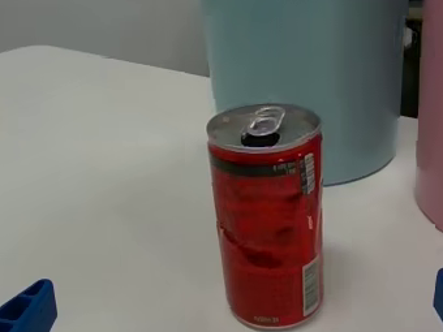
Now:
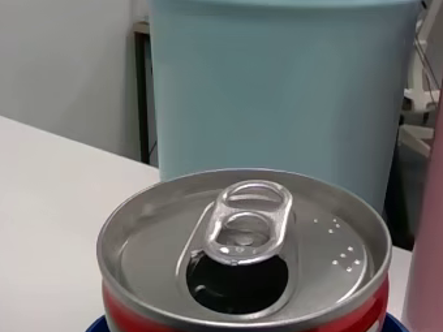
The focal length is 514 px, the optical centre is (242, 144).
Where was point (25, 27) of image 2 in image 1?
[115, 4]
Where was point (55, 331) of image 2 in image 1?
[130, 178]
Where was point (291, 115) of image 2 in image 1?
out of view
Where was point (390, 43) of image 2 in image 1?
out of view
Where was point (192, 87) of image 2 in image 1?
out of view
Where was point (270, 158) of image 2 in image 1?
out of view
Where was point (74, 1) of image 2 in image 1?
out of view
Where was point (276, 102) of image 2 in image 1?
out of view
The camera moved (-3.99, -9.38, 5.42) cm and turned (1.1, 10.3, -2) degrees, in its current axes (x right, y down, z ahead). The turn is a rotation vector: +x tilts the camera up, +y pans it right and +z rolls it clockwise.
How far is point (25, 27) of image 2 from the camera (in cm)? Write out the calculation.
Match in image 1: (115, 4)
Lens distortion: small
With the camera's turn undone = (115, 4) rotated by (-1.1, -10.3, 2) degrees = (17, 0)
Disparity in y = 0 - 27 = -27 px
Pixels from centre = 0 - 144 = -144 px
Depth = (focal length * move down - pixels from centre * move ahead) / disparity = (514 * (-9.38) - (-144) * 5.42) / (-27) = (-4821.32 - (-780.48)) / (-27) = -4040.84 / (-27) = 149.7 cm
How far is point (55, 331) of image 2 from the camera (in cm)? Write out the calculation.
Match in image 1: (130, 178)
Lens distortion: small
With the camera's turn undone = (130, 178) rotated by (-1.1, -10.3, 2) degrees = (26, 184)
Disparity in y = 184 - 331 = -147 px
Pixels from centre = 184 - 144 = 40 px
Depth = (focal length * move down - pixels from centre * move ahead) / disparity = (514 * (-9.38) - 40 * 5.42) / (-147) = (-4821.32 - 216.8) / (-147) = -5038.12 / (-147) = 34.3 cm
